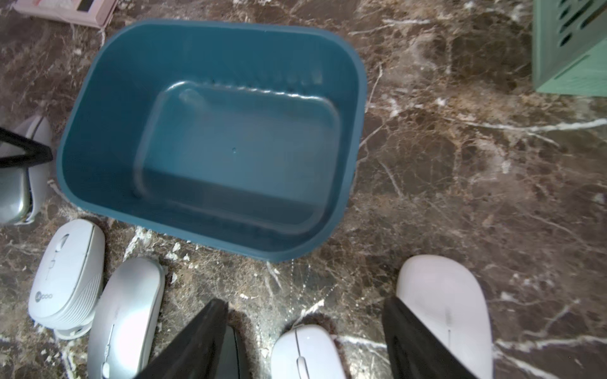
The storage box at (98,115) lies roughly 9.7 inches from the fingertips.
